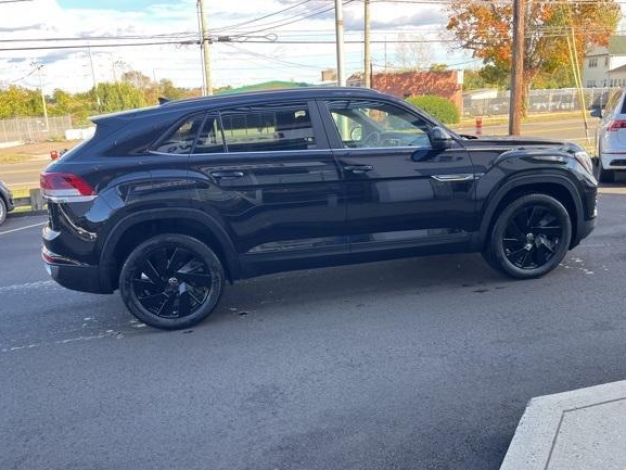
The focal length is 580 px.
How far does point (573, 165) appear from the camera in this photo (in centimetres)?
555

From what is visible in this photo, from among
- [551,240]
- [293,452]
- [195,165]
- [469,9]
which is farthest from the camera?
[469,9]

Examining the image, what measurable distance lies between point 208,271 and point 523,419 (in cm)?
278

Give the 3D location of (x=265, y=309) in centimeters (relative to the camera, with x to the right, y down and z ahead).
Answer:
(-44, 69, 536)

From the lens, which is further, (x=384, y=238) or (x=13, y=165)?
(x=13, y=165)

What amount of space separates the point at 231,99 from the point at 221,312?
1926 millimetres

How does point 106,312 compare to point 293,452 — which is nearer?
point 293,452

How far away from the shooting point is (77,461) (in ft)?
10.3

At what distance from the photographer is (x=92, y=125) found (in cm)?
508

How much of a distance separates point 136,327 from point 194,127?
1.83 m

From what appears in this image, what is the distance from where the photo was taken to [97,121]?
16.2 feet

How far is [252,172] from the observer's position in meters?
4.78

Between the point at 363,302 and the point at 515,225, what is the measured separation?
165cm

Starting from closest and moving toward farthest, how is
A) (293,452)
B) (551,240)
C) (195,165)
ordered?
(293,452) < (195,165) < (551,240)

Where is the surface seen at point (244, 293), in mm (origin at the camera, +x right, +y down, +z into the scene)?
(-696, 596, 5881)

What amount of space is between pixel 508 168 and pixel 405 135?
3.34 feet

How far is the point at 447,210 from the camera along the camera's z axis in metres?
5.25

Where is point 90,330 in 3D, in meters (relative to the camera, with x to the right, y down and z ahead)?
(-1.96, 0.84, 5.08)

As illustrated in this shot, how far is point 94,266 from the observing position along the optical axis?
4701 millimetres

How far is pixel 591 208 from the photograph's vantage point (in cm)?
570

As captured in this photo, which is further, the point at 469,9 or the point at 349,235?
the point at 469,9

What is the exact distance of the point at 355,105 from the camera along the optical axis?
5.18 metres

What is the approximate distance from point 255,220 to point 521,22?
45.0 ft
